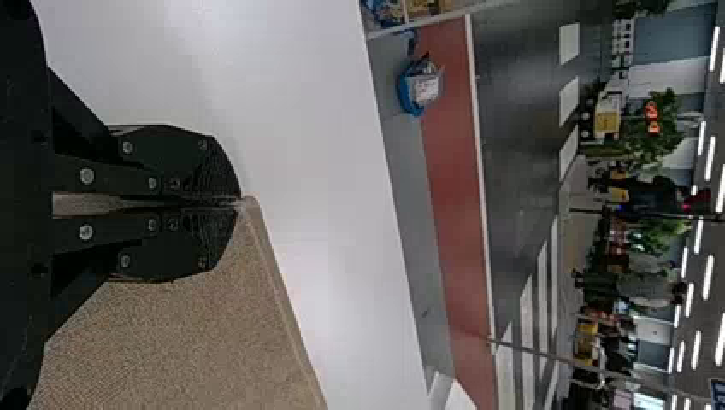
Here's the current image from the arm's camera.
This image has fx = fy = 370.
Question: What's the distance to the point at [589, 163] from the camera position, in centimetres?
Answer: It's roughly 763.0cm from the lens.

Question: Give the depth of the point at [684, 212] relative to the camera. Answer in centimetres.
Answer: Approximately 539.8cm.

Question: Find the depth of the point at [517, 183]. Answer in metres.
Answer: Maybe 3.788m.

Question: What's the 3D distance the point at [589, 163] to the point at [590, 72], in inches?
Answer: Straight line: 76.8in.

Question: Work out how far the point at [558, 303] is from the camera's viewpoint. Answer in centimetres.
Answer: It's roughly 620.4cm from the lens.

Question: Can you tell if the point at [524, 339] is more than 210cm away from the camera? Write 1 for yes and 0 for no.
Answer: 1

